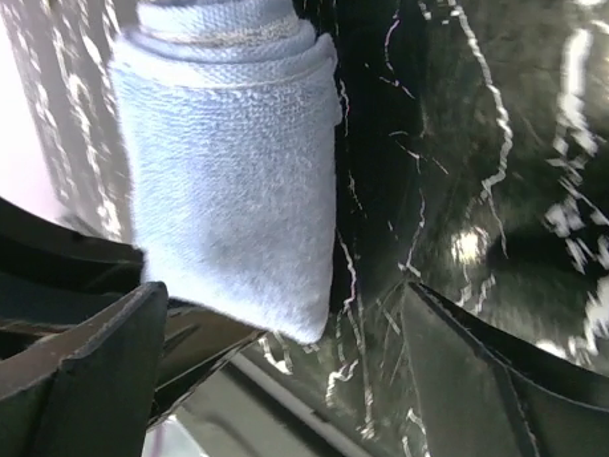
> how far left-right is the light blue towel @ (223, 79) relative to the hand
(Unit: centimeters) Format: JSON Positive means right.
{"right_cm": -1.4}
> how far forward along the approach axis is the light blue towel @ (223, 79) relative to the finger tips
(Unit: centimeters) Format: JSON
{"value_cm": 2.9}
